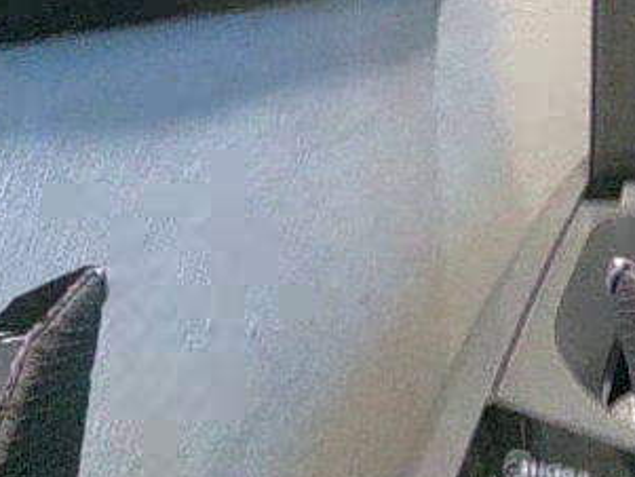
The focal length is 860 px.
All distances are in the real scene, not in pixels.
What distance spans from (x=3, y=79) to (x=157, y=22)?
0.321ft

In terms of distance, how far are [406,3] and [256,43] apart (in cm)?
26.0

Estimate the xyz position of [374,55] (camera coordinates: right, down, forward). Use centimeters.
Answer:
(4.5, -14.5, 68.1)

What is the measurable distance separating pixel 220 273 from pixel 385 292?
25.7cm

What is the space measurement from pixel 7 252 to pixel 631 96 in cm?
43.0

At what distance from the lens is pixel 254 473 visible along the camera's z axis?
0.543 metres

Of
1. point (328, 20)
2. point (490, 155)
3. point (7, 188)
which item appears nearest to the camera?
point (7, 188)

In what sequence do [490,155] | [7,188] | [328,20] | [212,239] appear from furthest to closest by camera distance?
[490,155] > [328,20] > [212,239] > [7,188]

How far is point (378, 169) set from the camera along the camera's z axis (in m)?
0.701

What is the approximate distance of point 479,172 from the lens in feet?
2.722

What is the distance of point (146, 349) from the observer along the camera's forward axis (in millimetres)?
428

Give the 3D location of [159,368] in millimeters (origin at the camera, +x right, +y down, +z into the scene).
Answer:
(-80, 65, 439)

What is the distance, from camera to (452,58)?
31.85 inches

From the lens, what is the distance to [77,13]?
0.346 meters

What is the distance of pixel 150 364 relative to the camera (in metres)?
0.433

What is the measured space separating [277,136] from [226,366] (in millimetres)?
146

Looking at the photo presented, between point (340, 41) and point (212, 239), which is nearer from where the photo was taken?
point (212, 239)

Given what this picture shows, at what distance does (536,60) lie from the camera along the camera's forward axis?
2.560 ft

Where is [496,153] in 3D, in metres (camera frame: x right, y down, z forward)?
(0.167, -0.081, 0.818)

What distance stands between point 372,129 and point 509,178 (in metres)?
0.193

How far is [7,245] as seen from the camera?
12.93 inches

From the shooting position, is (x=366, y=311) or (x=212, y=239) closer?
(x=212, y=239)

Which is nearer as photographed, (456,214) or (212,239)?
(212,239)
